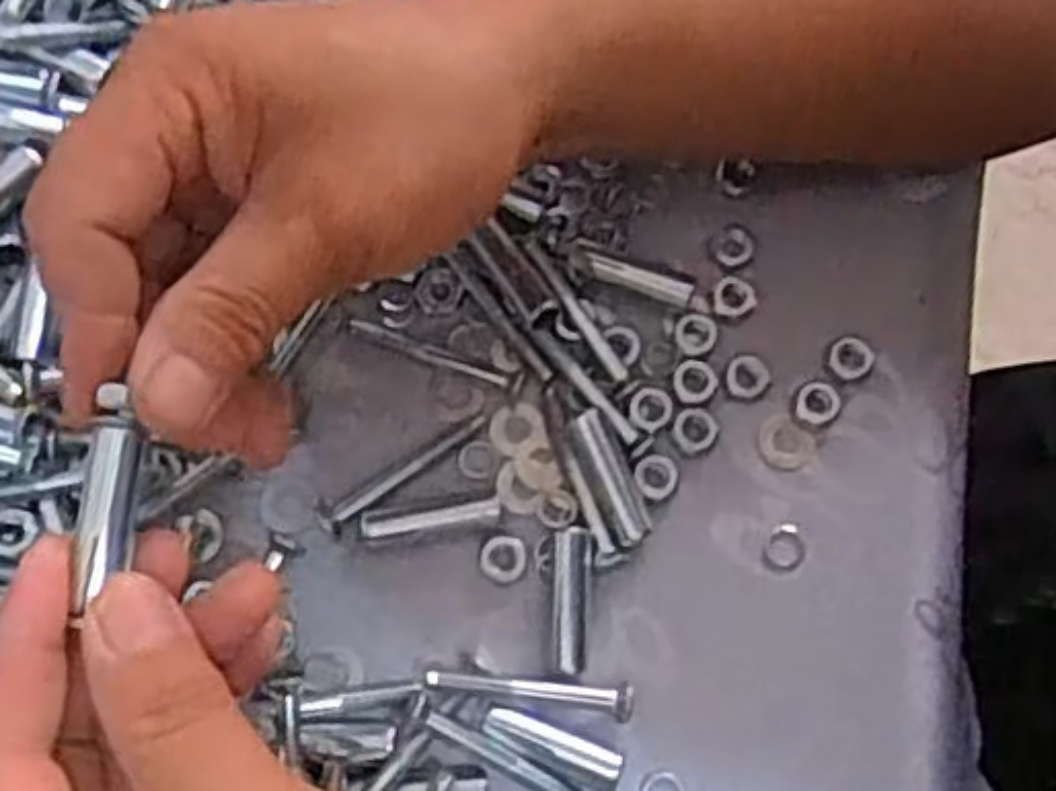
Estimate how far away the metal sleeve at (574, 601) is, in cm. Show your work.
Edges: (572, 526), (563, 674)
Actual size ≈ 4.1 cm
Apparent size = √((572 - 563)² + (674 - 526)²) = 148 px
Focal length ≈ 1260 px
Depth = focal length · actual size / apparent size = 1260 · 4.1 / 148 = 34.9 cm
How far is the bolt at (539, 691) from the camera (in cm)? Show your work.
Edges: (426, 671), (631, 705)
Actual size ≈ 5.6 cm
Apparent size = √((631 - 426)² + (705 - 671)²) = 208 px
Depth = focal length · actual size / apparent size = 1260 · 5.6 / 208 = 33.9 cm
